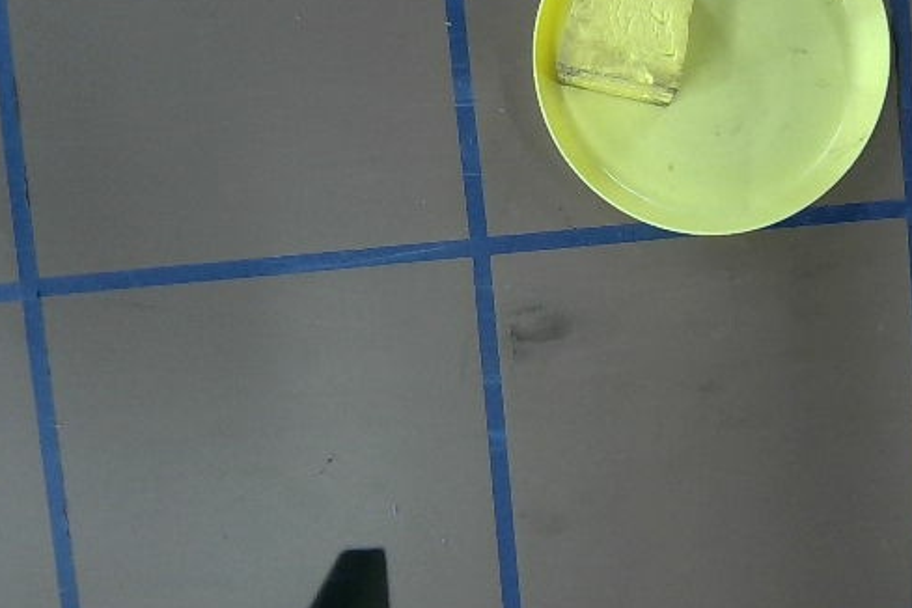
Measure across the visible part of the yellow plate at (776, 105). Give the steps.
True size ≈ 18.4 cm
Edge pixels: (534, 54), (888, 54)
Apparent size = 888 - 534 = 354 px
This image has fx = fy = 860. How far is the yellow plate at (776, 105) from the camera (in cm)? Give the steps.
Distance = focal length * true size / apparent size = 860 * 18.4 / 354 = 44.7 cm
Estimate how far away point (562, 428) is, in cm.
47.2
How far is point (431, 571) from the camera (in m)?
0.476
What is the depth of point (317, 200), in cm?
46.2
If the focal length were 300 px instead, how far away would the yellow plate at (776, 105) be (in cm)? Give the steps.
Distance = focal length * true size / apparent size = 300 * 18.4 / 354 = 15.6 cm
